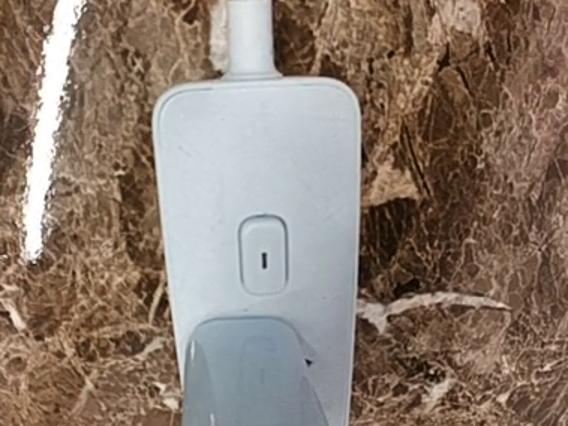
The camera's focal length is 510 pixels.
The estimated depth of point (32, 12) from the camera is 0.113 metres.
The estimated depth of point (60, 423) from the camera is 0.153 metres.
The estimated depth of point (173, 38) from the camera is 0.121 metres.
